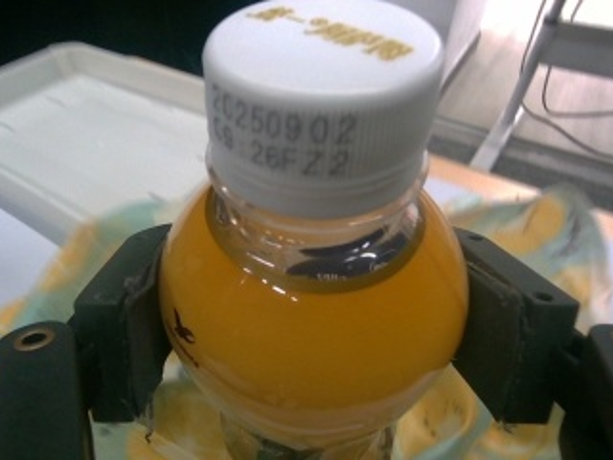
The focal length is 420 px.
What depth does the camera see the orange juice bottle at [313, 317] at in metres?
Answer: 0.06
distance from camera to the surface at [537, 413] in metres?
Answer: 0.08
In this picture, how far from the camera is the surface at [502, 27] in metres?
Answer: 2.33
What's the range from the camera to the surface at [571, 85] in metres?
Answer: 1.89
